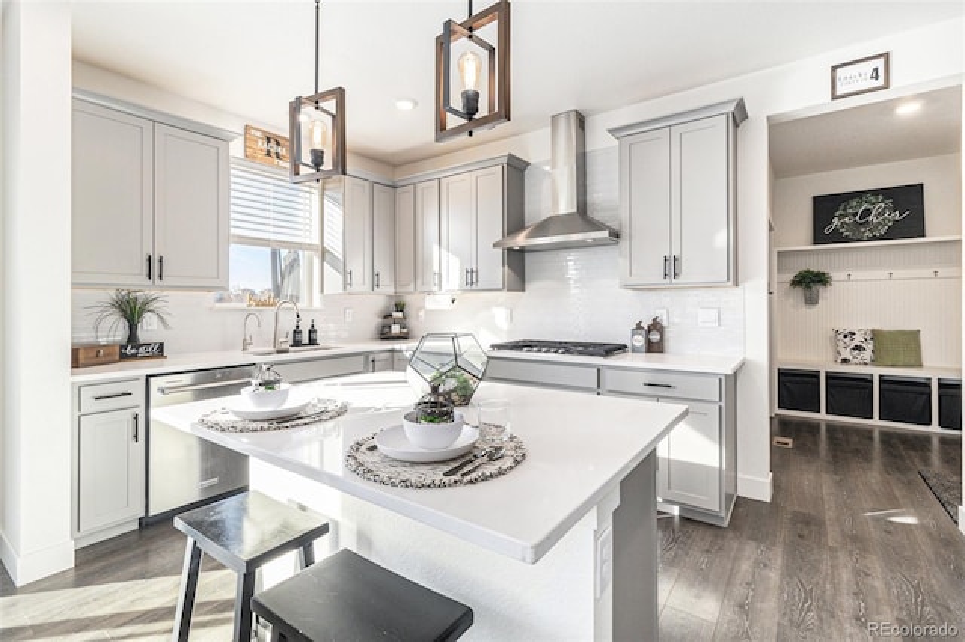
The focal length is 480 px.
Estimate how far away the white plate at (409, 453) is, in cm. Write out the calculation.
Endpoints: (374, 442), (477, 442)
True size ≈ 23.1 cm
Apparent size = 477 - 374 = 103 px
Depth = focal length * true size / apparent size = 480 * 23.1 / 103 = 107.7 cm
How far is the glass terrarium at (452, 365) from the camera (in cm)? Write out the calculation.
Endpoints: (408, 366), (486, 366)
True size ≈ 26.4 cm
Apparent size = 486 - 408 = 78 px
Depth = focal length * true size / apparent size = 480 * 26.4 / 78 = 162.5 cm
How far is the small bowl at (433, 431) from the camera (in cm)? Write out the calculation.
Endpoints: (402, 426), (464, 424)
True size ≈ 13.6 cm
Apparent size = sqrt((464 - 402)^2 + (426 - 424)^2) = 62 px
Depth = focal length * true size / apparent size = 480 * 13.6 / 62 = 105.3 cm
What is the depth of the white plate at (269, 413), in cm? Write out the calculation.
Endpoints: (226, 407), (310, 403)
True size ≈ 25.6 cm
Apparent size = sqrt((310 - 226)^2 + (407 - 403)^2) = 84 px
Depth = focal length * true size / apparent size = 480 * 25.6 / 84 = 146.3 cm
